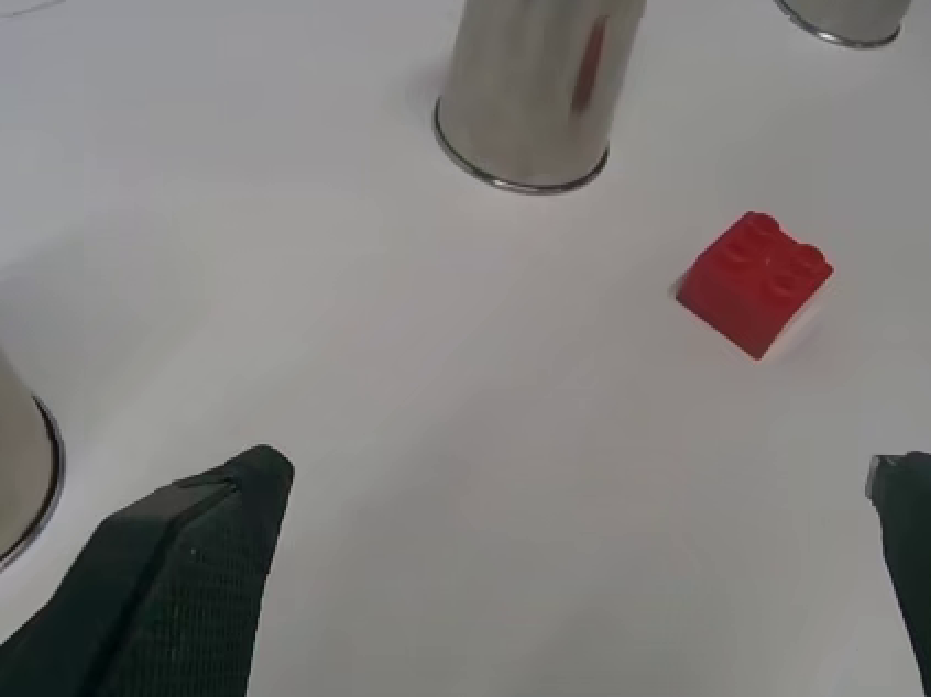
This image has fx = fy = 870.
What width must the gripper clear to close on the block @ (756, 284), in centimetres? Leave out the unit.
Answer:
3
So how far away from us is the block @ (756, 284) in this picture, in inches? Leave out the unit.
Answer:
10
